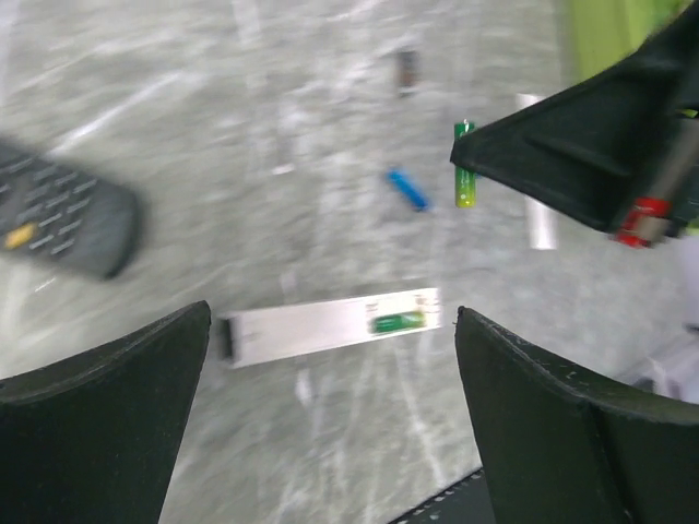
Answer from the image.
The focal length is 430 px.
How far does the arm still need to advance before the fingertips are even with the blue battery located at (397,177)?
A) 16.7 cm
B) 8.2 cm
A
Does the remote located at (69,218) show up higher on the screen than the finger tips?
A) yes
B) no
A
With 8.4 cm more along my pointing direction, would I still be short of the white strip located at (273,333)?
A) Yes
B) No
B
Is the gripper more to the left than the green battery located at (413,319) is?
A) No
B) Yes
B
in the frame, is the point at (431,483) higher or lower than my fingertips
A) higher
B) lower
B
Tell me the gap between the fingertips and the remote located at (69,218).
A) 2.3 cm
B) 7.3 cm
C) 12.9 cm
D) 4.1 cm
C
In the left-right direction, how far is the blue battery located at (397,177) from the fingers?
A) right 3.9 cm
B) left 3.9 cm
A
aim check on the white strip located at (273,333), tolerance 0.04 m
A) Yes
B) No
B
